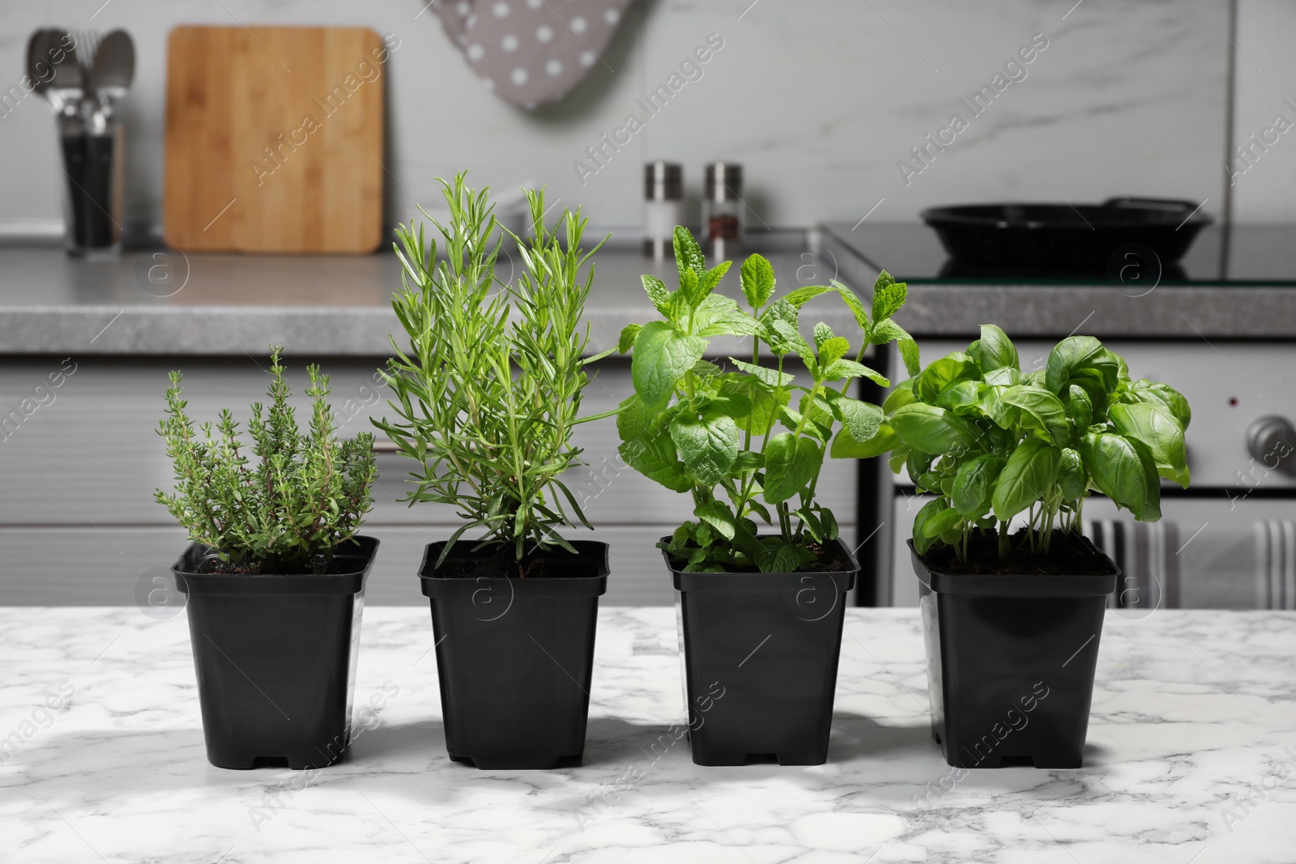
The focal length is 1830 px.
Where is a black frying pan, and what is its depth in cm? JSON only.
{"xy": [1064, 232], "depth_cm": 175.6}
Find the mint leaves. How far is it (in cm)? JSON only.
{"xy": [749, 410], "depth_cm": 96.3}
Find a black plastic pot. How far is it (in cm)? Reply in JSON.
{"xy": [276, 657], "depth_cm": 95.9}
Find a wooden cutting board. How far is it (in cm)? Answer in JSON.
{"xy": [274, 140], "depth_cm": 221.4}
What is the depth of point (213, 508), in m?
0.958
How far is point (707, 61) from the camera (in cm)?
227.0
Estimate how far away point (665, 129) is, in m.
2.288
